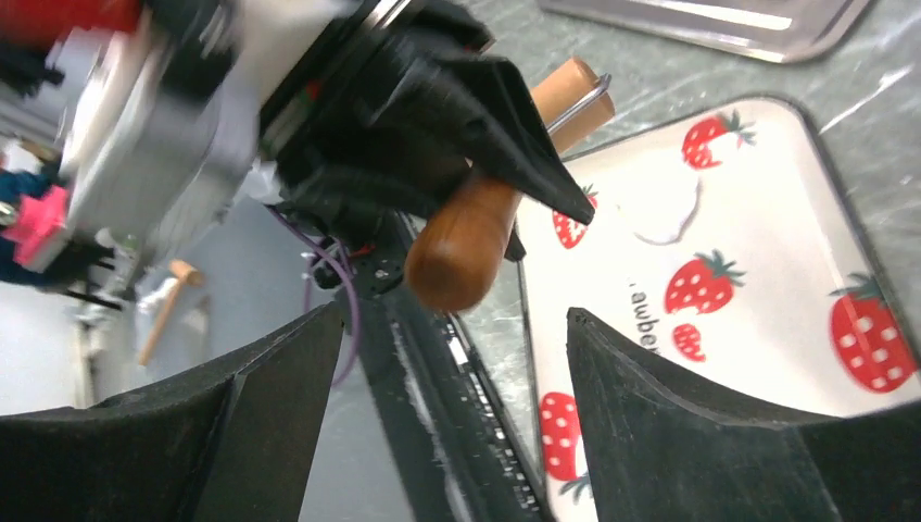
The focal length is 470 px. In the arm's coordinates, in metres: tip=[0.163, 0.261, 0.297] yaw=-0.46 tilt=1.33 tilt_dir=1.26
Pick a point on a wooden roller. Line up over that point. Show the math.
Wooden roller: pixel (455, 256)
Going straight down, the gripper lands at: (450, 318)
Gap right in the picture ≈ 0.012 m
Gap up in the picture ≈ 0.012 m
Picture right, in the arm's axes = (cos(yaw), sin(yaw)) = (cos(-0.46), sin(-0.46)) = (0.896, -0.444)
Picture up, in the arm's axes = (-sin(yaw), cos(yaw)) = (0.444, 0.896)
Move = gap right * picture right + gap up * picture up = 0.012 * (0.896, -0.444) + 0.012 * (0.444, 0.896) = (0.016, 0.005) m
New position = tip + move = (0.163, 0.261) + (0.016, 0.005) = (0.179, 0.266) m
Length of the move = sqrt(0.016^2 + 0.005^2) = 0.017 m
Already lined up (within 0.02 m)? 0.017 < 0.02, so yes
